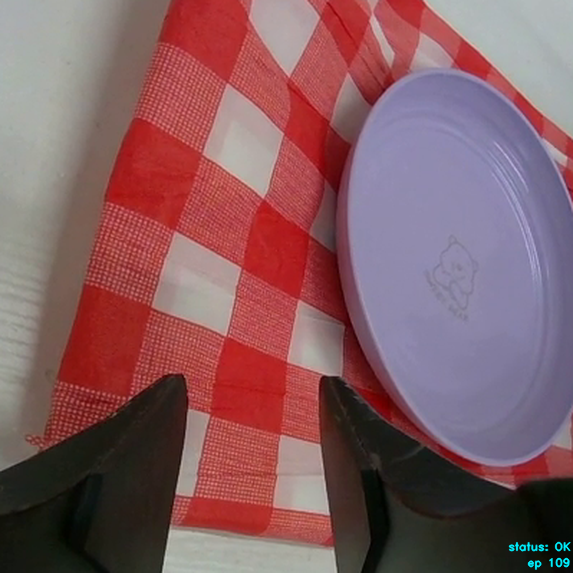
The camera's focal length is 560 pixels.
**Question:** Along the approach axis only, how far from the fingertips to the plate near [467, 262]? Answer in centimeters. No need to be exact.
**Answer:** Around 14 cm

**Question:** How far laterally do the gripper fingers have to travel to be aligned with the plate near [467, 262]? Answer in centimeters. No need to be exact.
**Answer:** Right by 11 cm

